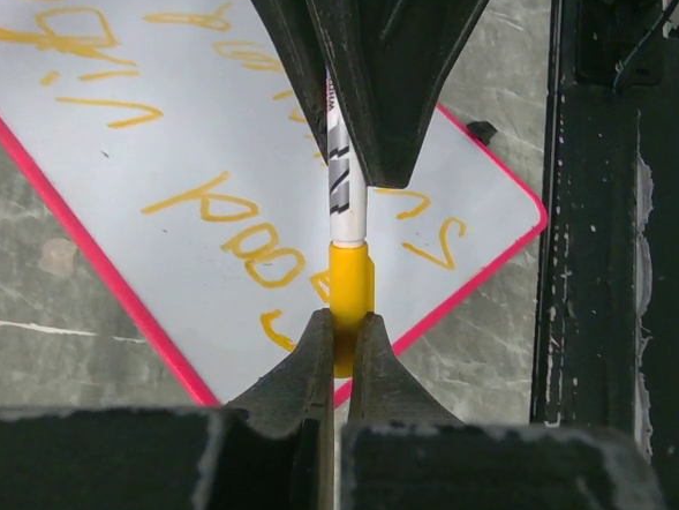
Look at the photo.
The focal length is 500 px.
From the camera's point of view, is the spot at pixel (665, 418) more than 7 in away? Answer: Yes
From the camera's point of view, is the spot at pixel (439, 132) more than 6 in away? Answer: Yes
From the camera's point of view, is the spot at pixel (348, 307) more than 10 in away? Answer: No
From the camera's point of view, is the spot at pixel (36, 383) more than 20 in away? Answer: No
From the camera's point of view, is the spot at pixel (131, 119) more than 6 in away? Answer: Yes
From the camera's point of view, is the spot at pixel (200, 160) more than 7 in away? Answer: Yes
